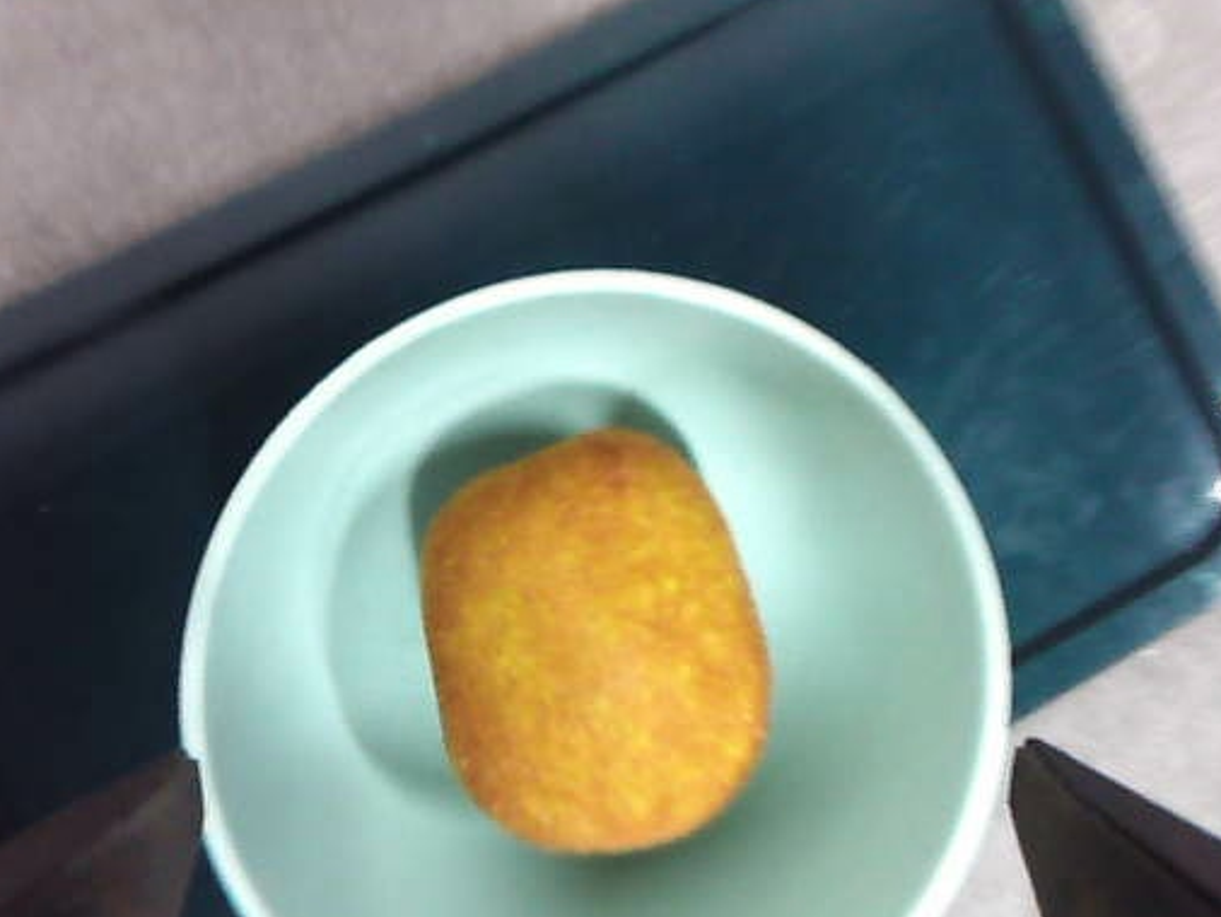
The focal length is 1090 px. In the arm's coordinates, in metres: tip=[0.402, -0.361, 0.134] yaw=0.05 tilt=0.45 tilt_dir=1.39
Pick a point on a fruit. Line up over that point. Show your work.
Fruit: at (597, 643)
Spot straight below the gripper: (582, 723)
Offset right in the image ≈ 0.003 m
Offset up in the image ≈ 0.013 m
Image right, in the arm's axes = (cos(yaw), sin(yaw)) = (cos(0.05), sin(0.05)) = (0.999, 0.050)
Image up, in the arm's axes = (-sin(yaw), cos(yaw)) = (-0.050, 0.999)
Move = offset right × image right + offset up × image up = 0.003 × (0.999, 0.050) + 0.013 × (-0.050, 0.999) = (0.002, 0.013) m
Goal = tip + move = (0.402, -0.361) + (0.002, 0.013) = (0.404, -0.348) m
Distance to move = √(0.002² + 0.013²) = 0.013 m
Lined up before the move (within 0.02 m)? 0.013 < 0.02, so yes
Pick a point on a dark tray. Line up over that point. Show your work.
Dark tray: at (869, 136)
Spot straight below the gripper: (582, 723)
Offset right in the image ≈ 0.064 m
Offset up in the image ≈ 0.116 m
Image right, in the arm's axes = (cos(yaw), sin(yaw)) = (cos(0.05), sin(0.05)) = (0.999, 0.050)
Image up, in the arm's axes = (-sin(yaw), cos(yaw)) = (-0.050, 0.999)
Move = offset right × image right + offset up × image up = 0.064 × (0.999, 0.050) + 0.116 × (-0.050, 0.999) = (0.058, 0.119) m
Goal = tip + move = (0.402, -0.361) + (0.058, 0.119) = (0.460, -0.242) m
Distance to move = √(0.058² + 0.119²) = 0.132 m
Lined up before the move (within 0.02 m)? 0.132 ≥ 0.02, so no
